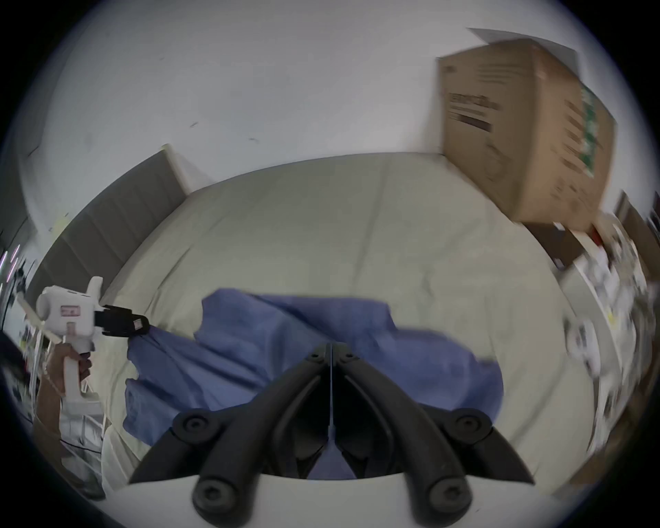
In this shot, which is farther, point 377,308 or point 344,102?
point 344,102

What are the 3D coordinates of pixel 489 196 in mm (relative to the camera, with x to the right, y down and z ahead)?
(497, -212, 450)

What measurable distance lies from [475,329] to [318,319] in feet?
0.758

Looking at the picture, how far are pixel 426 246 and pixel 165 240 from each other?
0.870 m

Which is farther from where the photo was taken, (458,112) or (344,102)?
(344,102)

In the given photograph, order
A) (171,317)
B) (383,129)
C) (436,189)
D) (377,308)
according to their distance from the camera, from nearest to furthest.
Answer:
(377,308) < (171,317) < (436,189) < (383,129)

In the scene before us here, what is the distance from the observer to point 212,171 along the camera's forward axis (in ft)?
3.093

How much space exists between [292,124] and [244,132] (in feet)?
0.839

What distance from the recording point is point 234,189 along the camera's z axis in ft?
2.553

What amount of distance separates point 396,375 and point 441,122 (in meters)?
1.024

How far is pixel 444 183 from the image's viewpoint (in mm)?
520

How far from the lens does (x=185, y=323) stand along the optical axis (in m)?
0.301

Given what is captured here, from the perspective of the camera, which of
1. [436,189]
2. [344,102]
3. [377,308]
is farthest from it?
[344,102]

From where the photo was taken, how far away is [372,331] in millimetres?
243

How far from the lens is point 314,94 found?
64.9cm

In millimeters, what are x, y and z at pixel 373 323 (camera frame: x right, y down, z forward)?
(59, 80, 253)

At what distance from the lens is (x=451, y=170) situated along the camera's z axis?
1.951 feet

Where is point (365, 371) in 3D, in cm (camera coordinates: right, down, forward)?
(1.5, 4.6, 7.5)

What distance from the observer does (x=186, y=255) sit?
46.7 cm

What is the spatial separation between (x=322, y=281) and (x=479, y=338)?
26.2cm

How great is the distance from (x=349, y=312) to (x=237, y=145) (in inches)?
40.88

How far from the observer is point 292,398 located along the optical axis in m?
0.060

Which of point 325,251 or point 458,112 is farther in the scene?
point 458,112
